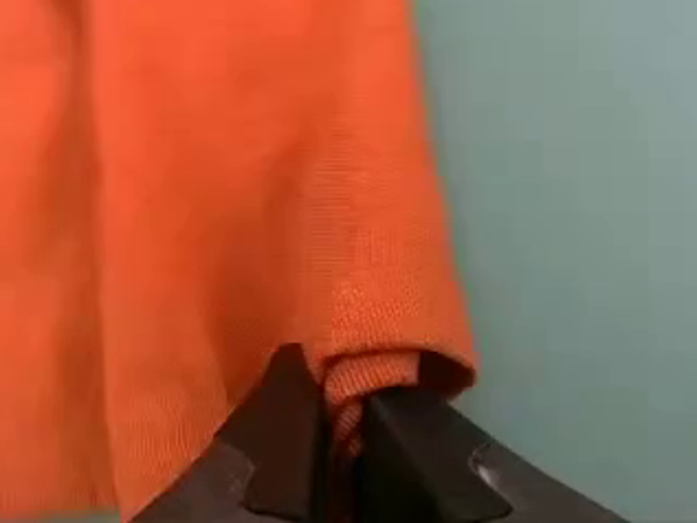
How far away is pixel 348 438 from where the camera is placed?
0.302 ft

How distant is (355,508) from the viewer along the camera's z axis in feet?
0.304

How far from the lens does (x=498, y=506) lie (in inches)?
2.48

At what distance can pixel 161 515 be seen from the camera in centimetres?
5.9

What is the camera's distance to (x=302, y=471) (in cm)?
6.8

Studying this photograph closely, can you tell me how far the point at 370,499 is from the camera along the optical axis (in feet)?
0.279

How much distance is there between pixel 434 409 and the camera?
84 millimetres

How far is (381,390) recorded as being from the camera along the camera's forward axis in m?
0.090

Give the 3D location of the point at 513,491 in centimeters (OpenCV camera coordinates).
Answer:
(1.5, 2.1, 6.6)

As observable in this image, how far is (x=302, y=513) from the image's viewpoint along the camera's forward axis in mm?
61
